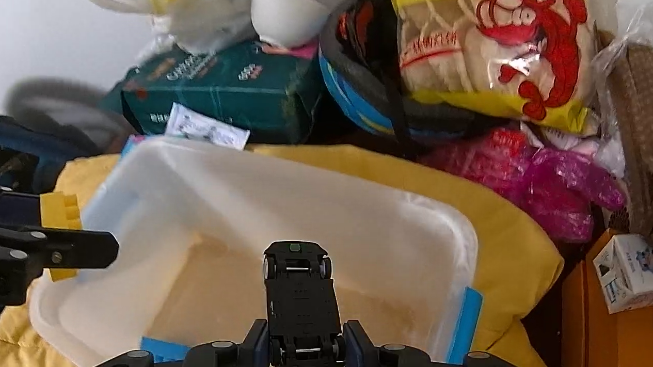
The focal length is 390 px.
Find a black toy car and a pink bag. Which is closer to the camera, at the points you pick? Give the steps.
Black toy car: pixel (301, 301), depth ≈ 14.1 cm
Pink bag: pixel (559, 187), depth ≈ 31.3 cm
Compare the depths: 14.1 < 31.3
Closer: black toy car
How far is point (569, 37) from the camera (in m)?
0.241
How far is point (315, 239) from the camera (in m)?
0.307
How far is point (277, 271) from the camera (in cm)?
15.0
